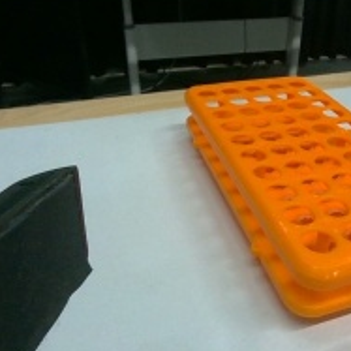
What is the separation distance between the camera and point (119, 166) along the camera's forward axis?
363mm

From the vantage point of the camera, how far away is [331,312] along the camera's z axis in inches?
8.11

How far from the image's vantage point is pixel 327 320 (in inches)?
8.58

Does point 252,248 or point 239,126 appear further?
point 239,126

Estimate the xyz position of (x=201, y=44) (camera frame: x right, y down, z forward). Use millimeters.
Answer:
(121, -586, 1815)

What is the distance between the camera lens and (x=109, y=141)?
1.311 ft

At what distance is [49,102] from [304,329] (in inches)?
74.42

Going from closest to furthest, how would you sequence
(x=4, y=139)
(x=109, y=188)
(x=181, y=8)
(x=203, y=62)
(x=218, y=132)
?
1. (x=218, y=132)
2. (x=109, y=188)
3. (x=4, y=139)
4. (x=181, y=8)
5. (x=203, y=62)

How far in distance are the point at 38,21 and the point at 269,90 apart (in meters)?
1.555

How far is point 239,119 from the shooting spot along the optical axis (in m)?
0.321

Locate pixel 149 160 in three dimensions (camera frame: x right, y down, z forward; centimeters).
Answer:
(-2.1, -1.3, 36.9)

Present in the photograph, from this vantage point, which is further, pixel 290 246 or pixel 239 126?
pixel 239 126

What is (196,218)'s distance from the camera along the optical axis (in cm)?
29.9

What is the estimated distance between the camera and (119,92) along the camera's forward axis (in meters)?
2.077

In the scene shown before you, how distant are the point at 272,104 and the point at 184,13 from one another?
6.002 feet

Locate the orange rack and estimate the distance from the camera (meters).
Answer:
(327, 182), 0.244 meters

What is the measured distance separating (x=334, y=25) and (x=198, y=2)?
2.996ft

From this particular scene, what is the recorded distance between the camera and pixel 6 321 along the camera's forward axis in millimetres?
70
